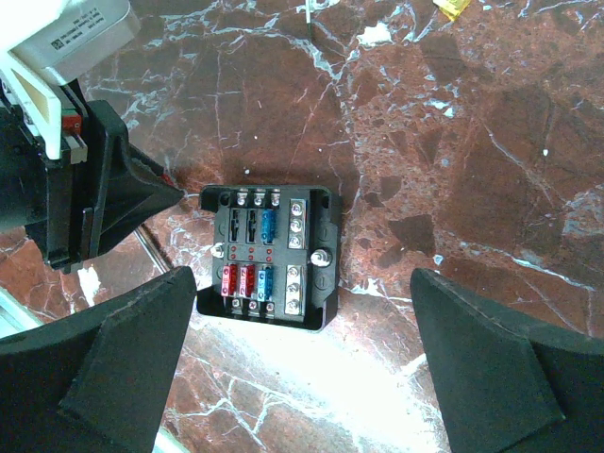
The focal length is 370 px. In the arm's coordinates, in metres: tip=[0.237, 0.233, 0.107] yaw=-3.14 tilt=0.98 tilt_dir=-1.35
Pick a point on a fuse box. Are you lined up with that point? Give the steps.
Fuse box: pixel (269, 256)
Spot straight below the gripper: (337, 267)
Error right in the picture ≈ -0.041 m
Error up in the picture ≈ 0.007 m
Picture right, in the arm's axes = (cos(yaw), sin(yaw)) = (cos(-3.14), sin(-3.14)) = (-1.000, -0.002)
Picture up, in the arm's axes = (-sin(yaw), cos(yaw)) = (0.002, -1.000)
Move = error right × picture right + error up × picture up = -0.041 × (-1.000, -0.002) + 0.007 × (0.002, -1.000) = (0.041, -0.007) m
Goal = tip + move = (0.237, 0.233) + (0.041, -0.007) = (0.278, 0.226) m
Length of the move = √(0.041² + (-0.007)²) = 0.042 m
Lined up (within 0.02 m)? 0.042 ≥ 0.02, so no
